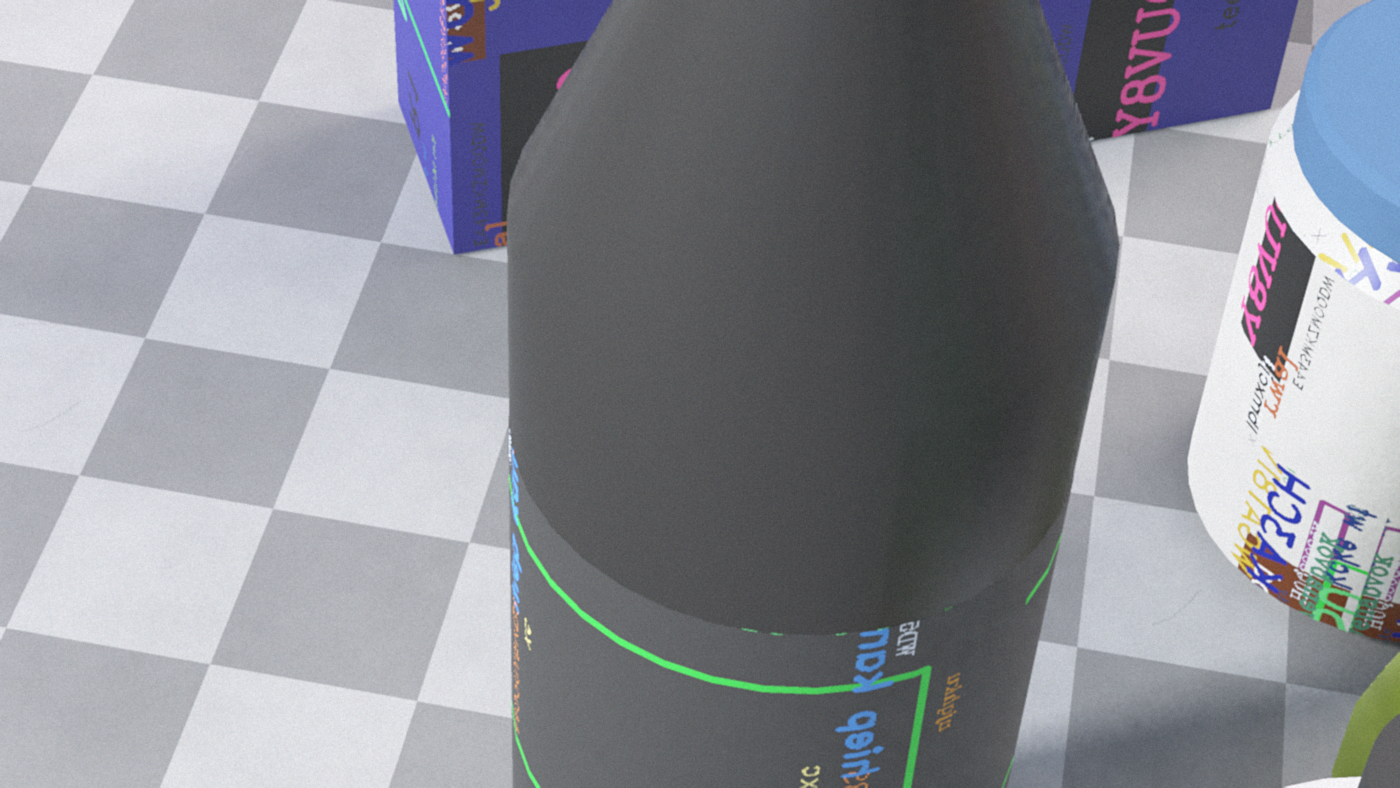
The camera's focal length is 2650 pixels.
Question: What's the depth of the spot at pixel x=1122, y=36 in this frame? Round it. Use a full sentence.
Answer: Measured from the camera, the spot at pixel x=1122, y=36 is 61 centimeters away.

Question: For this image, determine the depth of the spot at pixel x=632, y=651. Round it. Use a full sentence.
Answer: From the lens, the spot at pixel x=632, y=651 is about 34 centimeters away.

Question: Let me check the distance from the spot at pixel x=1316, y=632 to the spot at pixel x=1122, y=36. Round it. Use a full sentence.
Answer: The direct distance between the spot at pixel x=1316, y=632 and the spot at pixel x=1122, y=36 works out to 15 centimeters.

